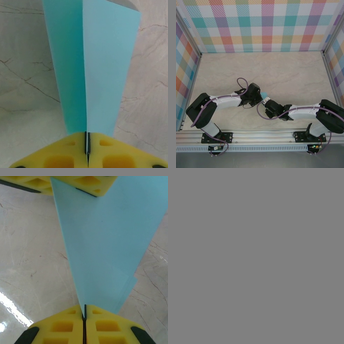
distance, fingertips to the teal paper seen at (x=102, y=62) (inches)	2.2
